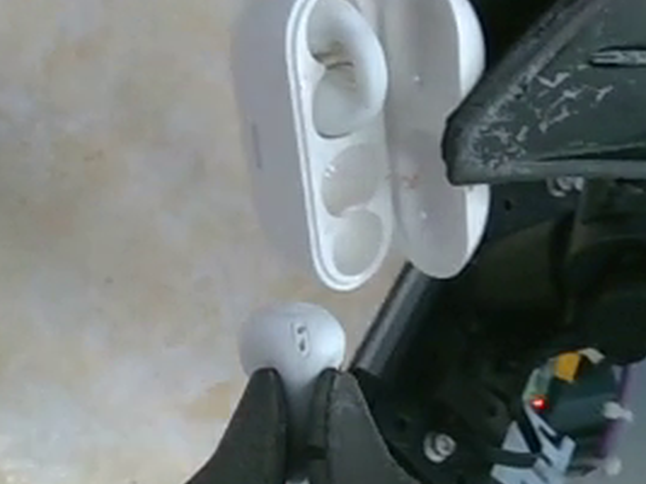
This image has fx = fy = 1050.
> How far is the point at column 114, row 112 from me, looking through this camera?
41.5 centimetres
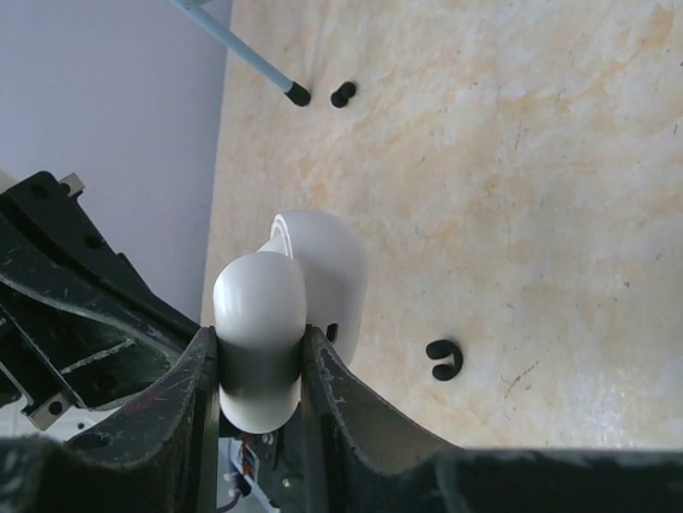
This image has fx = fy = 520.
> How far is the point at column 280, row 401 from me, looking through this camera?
14.0 centimetres
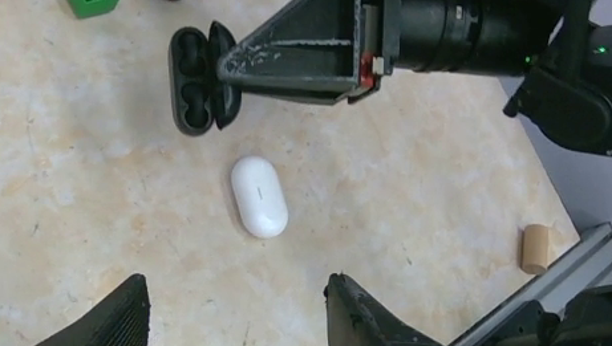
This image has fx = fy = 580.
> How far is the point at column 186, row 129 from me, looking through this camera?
34.6 centimetres
